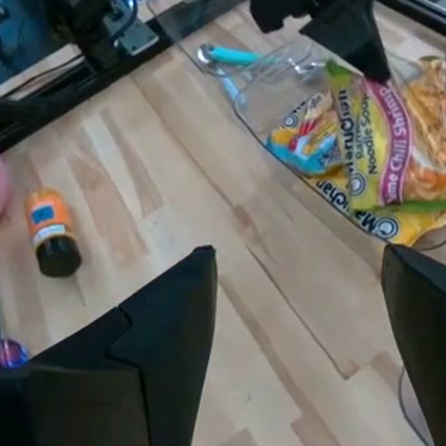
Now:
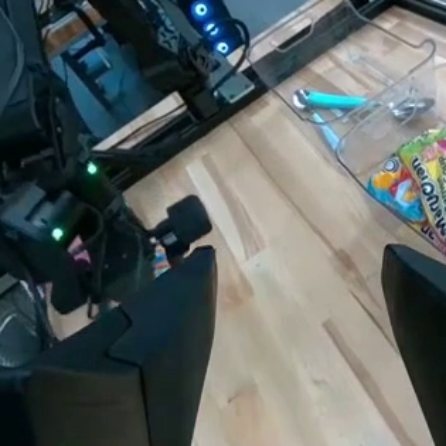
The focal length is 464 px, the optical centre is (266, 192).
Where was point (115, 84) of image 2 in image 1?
[13, 35]
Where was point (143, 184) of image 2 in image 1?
[35, 140]
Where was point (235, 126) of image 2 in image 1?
[137, 80]
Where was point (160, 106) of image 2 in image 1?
[56, 56]
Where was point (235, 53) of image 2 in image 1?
[140, 3]
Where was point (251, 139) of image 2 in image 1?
[153, 94]
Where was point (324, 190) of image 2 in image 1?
[226, 147]
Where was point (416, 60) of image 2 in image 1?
hidden
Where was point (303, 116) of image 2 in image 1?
[205, 70]
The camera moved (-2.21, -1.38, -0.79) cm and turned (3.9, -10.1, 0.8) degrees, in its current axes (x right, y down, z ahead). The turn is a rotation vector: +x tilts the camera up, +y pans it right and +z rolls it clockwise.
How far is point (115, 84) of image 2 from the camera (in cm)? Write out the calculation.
Same point in image 1: (13, 35)
Lens distortion: small
With the camera's turn undone = (13, 35) rotated by (-3.9, 10.1, -0.8) degrees = (113, 82)
Disparity in x = 113 - 115 = -2 px, too small to triangulate
Depth by eye ≈ 231.1 cm
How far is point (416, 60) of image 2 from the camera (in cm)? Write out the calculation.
Same point in image 1: hidden, so can't triangulate
Depth by eye ≈ 67.2 cm
